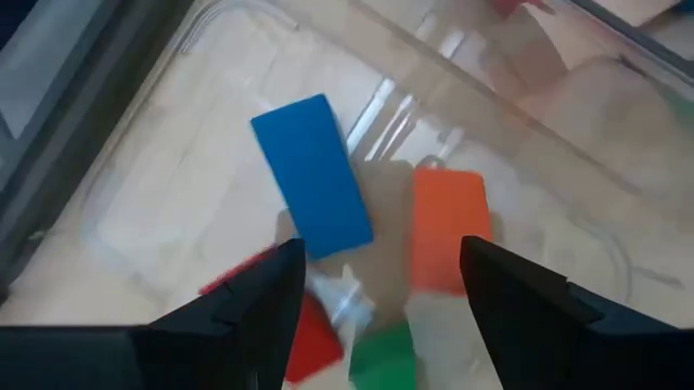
<question>To help a person at the camera spot the orange block at (451,210), should I tell them it's left or right of the blue block at (297,131)?</question>
<answer>Right.</answer>
<question>Sweeping the gripper from the image's right edge toward its left edge, which object does it meet first, the orange block at (451,210) or the blue block at (297,131)?</question>
<answer>The orange block.</answer>
